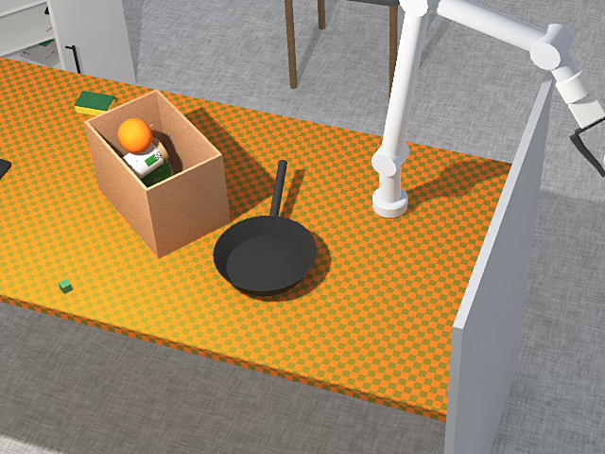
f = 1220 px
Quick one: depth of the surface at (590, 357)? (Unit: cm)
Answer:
361
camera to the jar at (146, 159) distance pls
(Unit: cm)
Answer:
292
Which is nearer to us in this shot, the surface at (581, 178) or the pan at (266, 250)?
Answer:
pan at (266, 250)
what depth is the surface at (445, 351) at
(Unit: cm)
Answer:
264
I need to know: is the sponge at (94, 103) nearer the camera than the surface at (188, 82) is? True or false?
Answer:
True
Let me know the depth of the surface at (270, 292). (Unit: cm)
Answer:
274
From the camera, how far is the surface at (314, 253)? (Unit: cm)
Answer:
280
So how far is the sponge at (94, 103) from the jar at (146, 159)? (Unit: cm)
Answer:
40
